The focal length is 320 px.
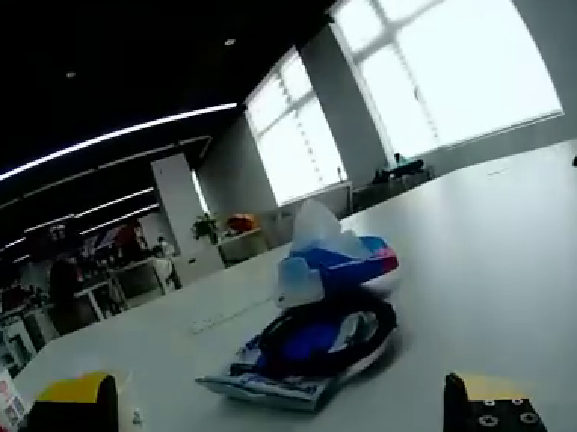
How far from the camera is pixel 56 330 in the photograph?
1808mm

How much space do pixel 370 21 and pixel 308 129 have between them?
4.987ft

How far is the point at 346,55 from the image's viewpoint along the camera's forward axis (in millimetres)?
2802

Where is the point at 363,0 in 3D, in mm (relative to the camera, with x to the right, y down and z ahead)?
(686, -2003, 2413)

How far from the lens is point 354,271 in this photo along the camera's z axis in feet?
1.149

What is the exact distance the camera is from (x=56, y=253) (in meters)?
2.553

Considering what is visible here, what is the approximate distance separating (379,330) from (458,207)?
0.601m

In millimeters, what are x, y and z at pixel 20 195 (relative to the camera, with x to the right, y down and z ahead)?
(-4154, -376, 3652)

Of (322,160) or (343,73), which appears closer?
(343,73)

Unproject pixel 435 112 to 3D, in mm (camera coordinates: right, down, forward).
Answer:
(1171, -837, 2266)

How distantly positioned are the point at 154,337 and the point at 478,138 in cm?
231.7

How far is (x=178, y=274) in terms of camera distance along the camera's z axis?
2907mm

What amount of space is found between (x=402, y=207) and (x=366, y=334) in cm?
89.8

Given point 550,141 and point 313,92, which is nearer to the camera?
point 550,141

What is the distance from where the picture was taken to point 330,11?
2.795 metres

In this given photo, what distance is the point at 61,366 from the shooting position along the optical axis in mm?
496

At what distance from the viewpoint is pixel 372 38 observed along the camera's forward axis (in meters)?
2.525

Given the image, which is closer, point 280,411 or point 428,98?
point 280,411

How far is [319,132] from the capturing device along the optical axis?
3541 mm

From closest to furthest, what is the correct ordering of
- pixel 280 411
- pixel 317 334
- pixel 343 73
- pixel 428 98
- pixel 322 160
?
pixel 280 411 < pixel 317 334 < pixel 428 98 < pixel 343 73 < pixel 322 160

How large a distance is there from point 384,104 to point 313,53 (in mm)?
1046

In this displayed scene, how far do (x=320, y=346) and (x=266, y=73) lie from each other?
429.4 centimetres

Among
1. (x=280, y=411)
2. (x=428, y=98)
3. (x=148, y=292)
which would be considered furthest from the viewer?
(x=148, y=292)
